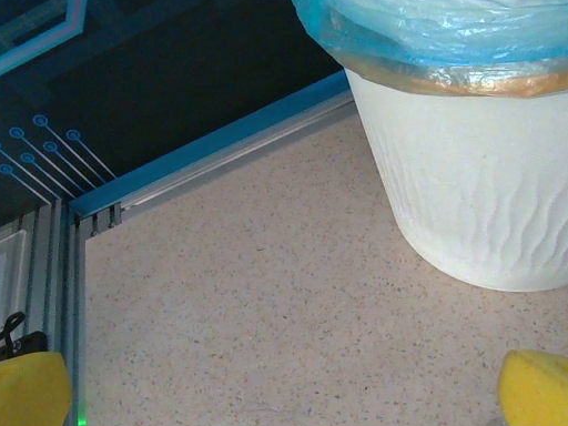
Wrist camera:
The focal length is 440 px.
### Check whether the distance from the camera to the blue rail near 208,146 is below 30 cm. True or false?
False

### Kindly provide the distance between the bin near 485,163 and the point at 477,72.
6.9 cm

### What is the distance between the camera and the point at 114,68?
52.6 cm

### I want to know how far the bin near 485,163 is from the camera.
22.9 cm

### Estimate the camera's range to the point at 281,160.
55.2 cm

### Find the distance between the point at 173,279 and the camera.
50.3 cm

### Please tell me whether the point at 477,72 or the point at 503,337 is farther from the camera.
The point at 503,337

